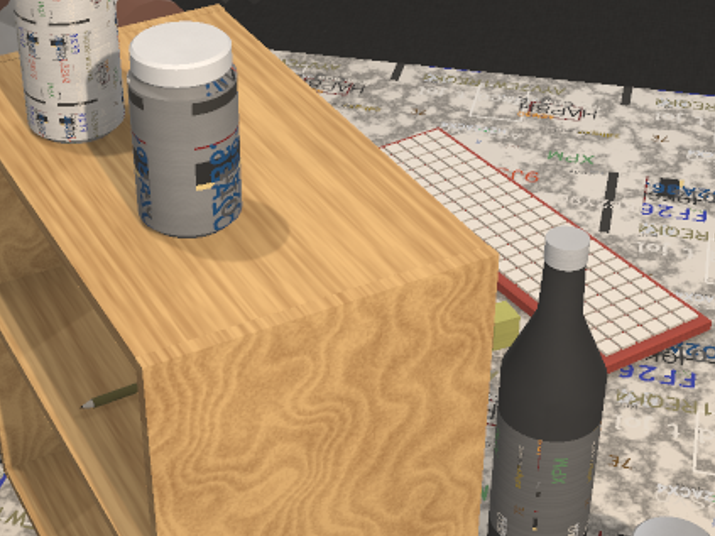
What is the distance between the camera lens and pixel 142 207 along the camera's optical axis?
0.880 metres

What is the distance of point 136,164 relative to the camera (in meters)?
0.869

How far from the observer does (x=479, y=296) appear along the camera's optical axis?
88.4 cm

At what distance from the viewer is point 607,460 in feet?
4.280

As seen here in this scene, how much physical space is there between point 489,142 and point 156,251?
91.6cm

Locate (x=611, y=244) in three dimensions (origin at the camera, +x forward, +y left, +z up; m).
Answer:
(1.572, -0.259, 0.025)

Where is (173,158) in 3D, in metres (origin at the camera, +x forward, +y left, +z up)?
(0.845, 0.104, 0.062)

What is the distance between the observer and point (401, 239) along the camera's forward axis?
0.886 meters

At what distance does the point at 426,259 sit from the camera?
0.869 meters

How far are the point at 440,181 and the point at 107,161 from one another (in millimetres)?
728

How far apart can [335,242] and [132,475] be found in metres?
0.231

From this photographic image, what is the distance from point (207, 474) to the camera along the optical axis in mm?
848

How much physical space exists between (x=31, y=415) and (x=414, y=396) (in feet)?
1.530

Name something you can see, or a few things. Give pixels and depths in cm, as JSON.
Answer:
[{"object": "bottle", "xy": [548, 428], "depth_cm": 109.1}, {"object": "keyboard", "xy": [519, 229], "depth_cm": 156.3}]

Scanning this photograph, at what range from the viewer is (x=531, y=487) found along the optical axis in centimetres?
112.7
